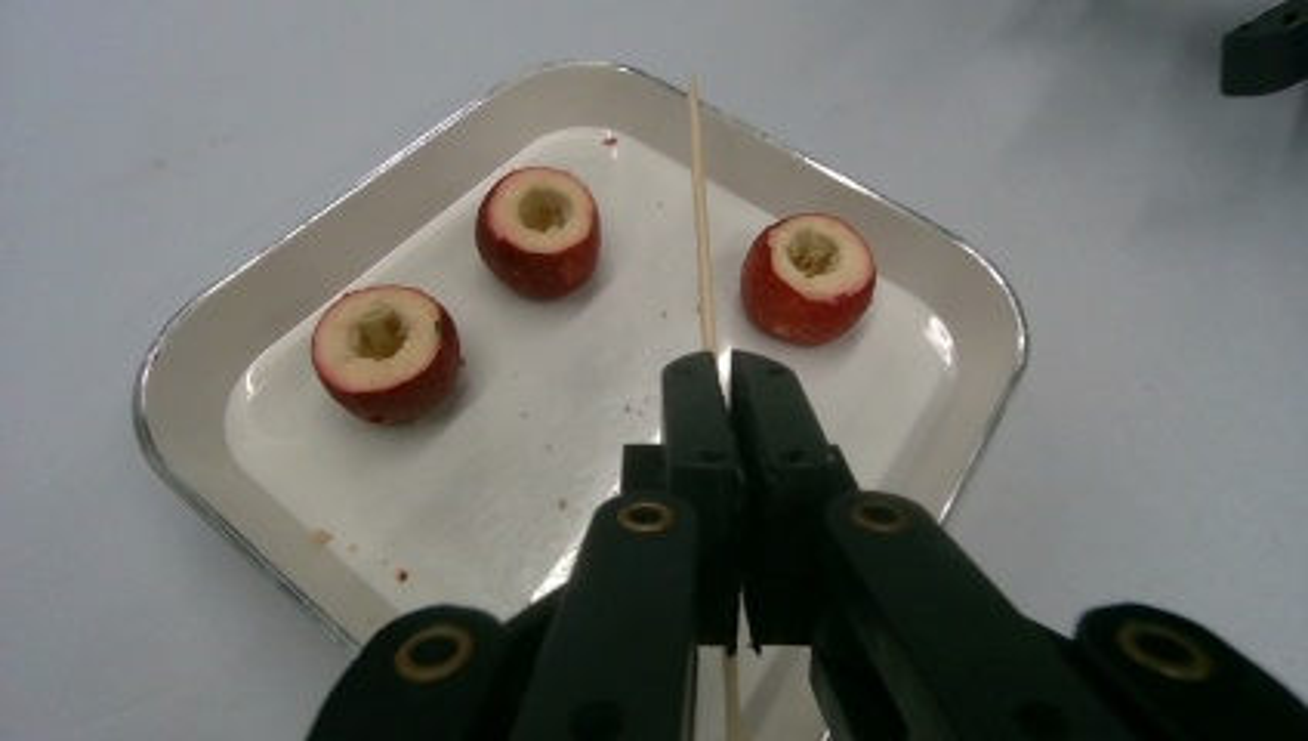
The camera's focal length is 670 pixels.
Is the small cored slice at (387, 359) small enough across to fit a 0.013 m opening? nope
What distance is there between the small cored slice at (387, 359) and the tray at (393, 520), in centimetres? Roughly 3.3 cm.
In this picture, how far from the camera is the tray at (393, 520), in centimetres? The depth is 13.6 cm.
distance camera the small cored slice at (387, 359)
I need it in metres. That's 0.134 m.
